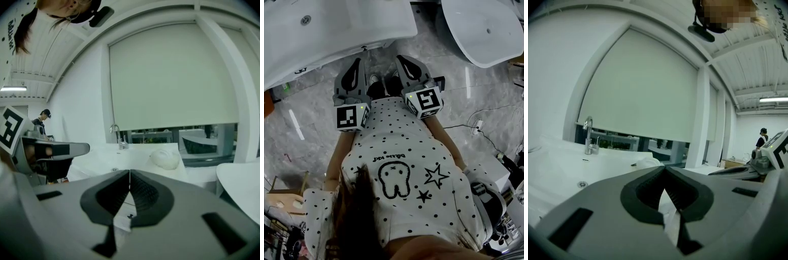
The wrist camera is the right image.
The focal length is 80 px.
Prompt: Depth reading at the point at column 701, row 90, in cm? Round it. Return JSON.
Response: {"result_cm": 120}

Prompt: what depth is the point at column 719, row 109 at
Use cm. Round it. Return JSON.
Response: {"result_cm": 172}

Prompt: Report the depth value at the point at column 619, row 106. Use cm. Round it. Return JSON.
Response: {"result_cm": 71}

Prompt: For this image, determine the depth of the point at column 676, row 133. Use cm. Round it. Return JSON.
Response: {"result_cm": 107}

Prompt: which of the point at column 604, row 107 and the point at column 691, row 98 does the camera see from farther away
Return JSON.
Response: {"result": "point at column 691, row 98"}

Prompt: Roughly how far is the point at column 691, row 98 from the point at column 604, row 107 in the actual scene, in cm? Round it. Return JSON.
Response: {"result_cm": 127}

